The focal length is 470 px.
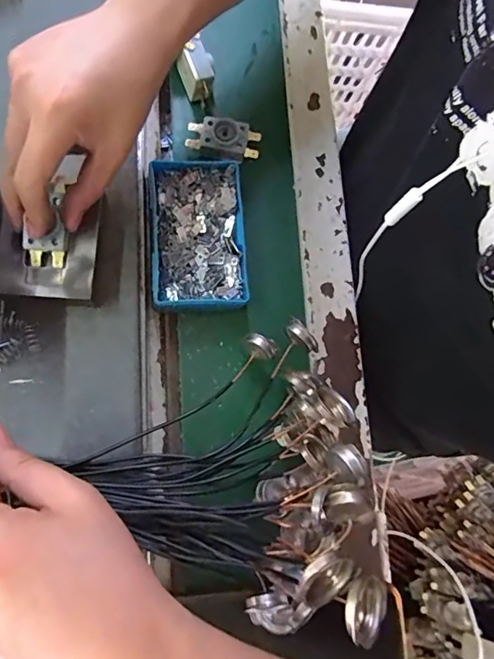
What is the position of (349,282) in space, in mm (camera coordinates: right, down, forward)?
(78, -38, 389)

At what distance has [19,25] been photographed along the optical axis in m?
0.354

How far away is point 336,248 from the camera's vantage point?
39.3 centimetres

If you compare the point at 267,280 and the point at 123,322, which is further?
the point at 267,280

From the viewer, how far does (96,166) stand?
27.3 centimetres

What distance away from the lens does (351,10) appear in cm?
60.0

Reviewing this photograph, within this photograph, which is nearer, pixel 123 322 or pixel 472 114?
pixel 472 114

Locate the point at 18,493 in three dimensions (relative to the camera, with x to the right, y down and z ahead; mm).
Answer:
(-110, 78, 217)

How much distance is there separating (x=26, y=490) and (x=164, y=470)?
4.06 inches

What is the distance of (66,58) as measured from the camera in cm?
24.2

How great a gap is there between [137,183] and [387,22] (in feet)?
1.527

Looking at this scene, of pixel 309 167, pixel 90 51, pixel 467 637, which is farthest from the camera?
pixel 467 637

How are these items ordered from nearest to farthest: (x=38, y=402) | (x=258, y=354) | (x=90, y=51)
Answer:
(x=90, y=51), (x=38, y=402), (x=258, y=354)

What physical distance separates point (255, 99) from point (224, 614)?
0.401 m

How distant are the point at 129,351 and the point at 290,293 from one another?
13.6cm

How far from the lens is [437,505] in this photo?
74.0 cm

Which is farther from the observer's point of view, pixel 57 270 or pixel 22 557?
pixel 57 270

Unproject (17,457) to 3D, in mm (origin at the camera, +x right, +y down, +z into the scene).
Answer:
(-115, 63, 223)

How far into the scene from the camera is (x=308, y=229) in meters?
0.391

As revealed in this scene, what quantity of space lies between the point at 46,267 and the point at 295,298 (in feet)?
0.618

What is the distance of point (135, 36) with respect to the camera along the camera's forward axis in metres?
0.251

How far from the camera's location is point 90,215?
1.001 feet

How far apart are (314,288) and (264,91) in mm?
183
